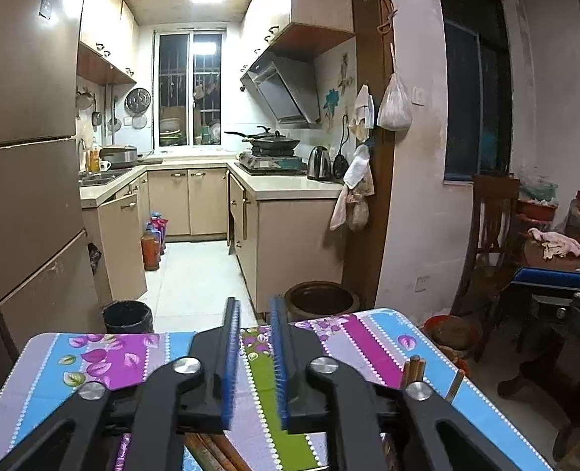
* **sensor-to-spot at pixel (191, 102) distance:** 3.1 metres.
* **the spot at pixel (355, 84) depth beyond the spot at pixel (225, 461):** 1.4 metres.
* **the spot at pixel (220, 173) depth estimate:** 2.8 metres.
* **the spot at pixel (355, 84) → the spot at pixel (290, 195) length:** 0.7 metres.
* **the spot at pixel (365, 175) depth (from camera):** 1.4 metres.
